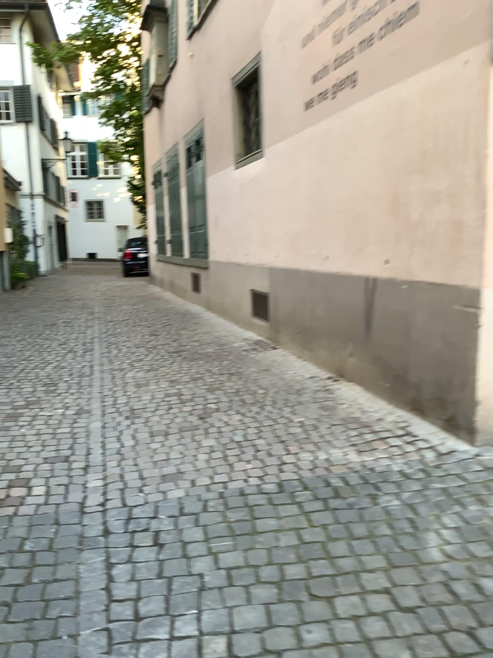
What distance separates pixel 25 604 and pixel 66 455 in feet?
4.48

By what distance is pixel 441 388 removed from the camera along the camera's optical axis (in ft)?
11.0

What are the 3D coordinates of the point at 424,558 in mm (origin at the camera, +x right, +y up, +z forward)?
(690, -913, 2111)

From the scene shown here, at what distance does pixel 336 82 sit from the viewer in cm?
441

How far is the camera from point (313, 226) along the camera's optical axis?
16.2 ft

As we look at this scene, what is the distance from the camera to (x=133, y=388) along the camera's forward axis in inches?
182

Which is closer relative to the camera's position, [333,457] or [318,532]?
[318,532]

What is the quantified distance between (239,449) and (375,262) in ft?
5.76

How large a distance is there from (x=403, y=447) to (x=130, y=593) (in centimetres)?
177

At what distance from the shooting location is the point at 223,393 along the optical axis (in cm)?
440

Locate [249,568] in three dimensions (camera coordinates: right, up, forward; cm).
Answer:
(1, -95, 212)

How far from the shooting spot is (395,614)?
1.82 metres

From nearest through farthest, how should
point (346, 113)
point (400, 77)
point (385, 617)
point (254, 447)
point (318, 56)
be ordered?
point (385, 617)
point (254, 447)
point (400, 77)
point (346, 113)
point (318, 56)

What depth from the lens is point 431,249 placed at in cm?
339

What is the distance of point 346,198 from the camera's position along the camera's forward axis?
4363 millimetres

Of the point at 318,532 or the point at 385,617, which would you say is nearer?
the point at 385,617

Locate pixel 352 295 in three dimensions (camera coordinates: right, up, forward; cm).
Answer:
(86, 21, 441)

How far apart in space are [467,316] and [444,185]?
79 cm

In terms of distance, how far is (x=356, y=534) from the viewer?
7.56 ft

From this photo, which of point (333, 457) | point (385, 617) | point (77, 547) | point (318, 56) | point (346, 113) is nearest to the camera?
point (385, 617)

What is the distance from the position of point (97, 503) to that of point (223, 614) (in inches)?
40.6

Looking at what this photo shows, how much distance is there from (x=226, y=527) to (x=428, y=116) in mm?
2641
